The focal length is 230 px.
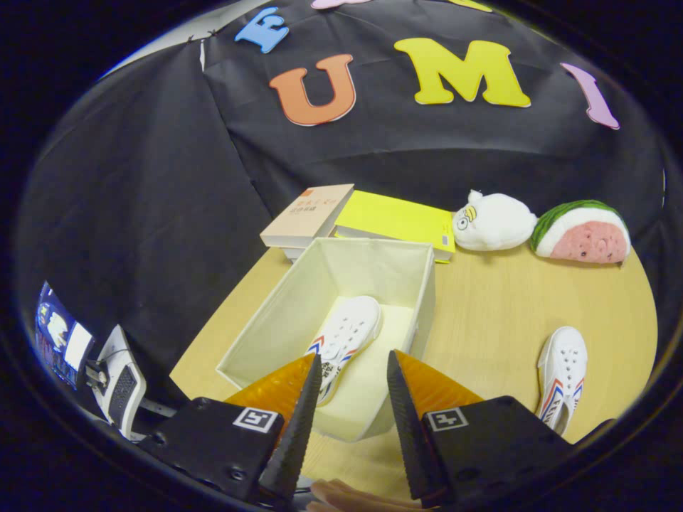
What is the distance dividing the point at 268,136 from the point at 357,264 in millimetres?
731

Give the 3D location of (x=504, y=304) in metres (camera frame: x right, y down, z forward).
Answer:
(0.296, 0.100, 0.333)

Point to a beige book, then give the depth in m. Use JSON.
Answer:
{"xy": [308, 213], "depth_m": 0.554}

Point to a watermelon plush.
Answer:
[582, 233]

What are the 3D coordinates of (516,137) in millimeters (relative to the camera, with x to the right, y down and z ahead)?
(508, -414, 430)

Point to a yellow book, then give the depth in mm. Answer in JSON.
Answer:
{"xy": [397, 220], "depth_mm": 491}

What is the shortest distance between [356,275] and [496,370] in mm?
297

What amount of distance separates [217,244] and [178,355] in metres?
0.632

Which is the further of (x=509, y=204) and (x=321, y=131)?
(x=321, y=131)

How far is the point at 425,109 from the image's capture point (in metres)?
0.508

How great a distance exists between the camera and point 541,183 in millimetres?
482

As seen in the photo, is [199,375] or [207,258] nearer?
[199,375]

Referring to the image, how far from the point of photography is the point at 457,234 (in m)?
0.451

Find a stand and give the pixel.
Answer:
(120, 380)

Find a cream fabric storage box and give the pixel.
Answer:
[422,284]

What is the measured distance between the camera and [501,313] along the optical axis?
0.320 meters

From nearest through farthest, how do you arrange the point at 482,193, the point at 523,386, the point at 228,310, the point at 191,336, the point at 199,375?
the point at 523,386 → the point at 199,375 → the point at 228,310 → the point at 482,193 → the point at 191,336

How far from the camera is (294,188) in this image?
893 millimetres

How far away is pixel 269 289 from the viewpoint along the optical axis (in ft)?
1.751

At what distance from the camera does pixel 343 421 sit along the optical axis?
24.2 centimetres

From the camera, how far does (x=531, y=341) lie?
10.06 inches

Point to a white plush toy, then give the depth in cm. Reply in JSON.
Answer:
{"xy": [493, 225], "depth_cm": 38.2}
